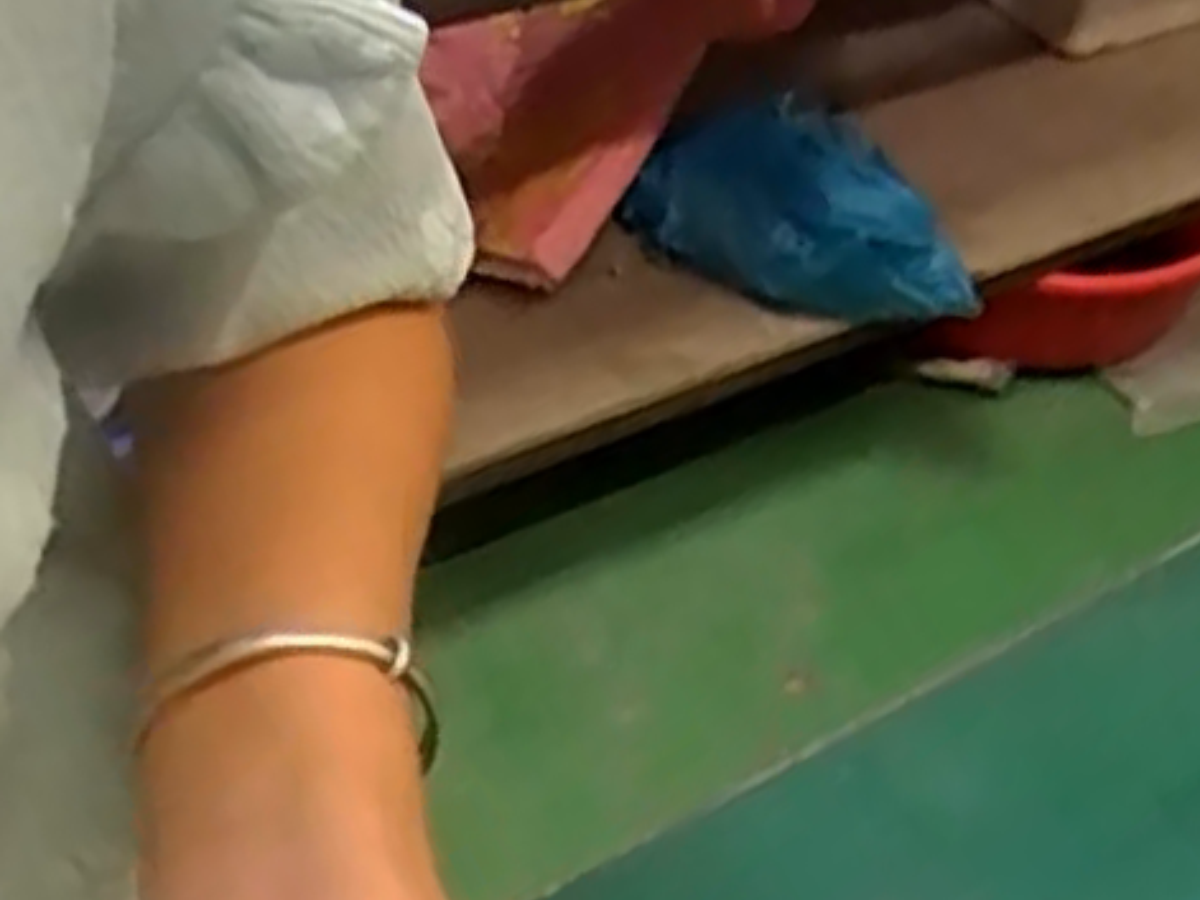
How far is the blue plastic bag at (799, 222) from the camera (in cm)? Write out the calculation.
Opposite edges: (650, 153), (980, 309)
True span ≈ 28.4 cm
Apparent span = √((980 - 650)² + (309 - 153)²) = 365 px
Focal length ≈ 1590 px
Distance = focal length × true span / apparent span = 1590 × 28.4 / 365 = 123.7 cm
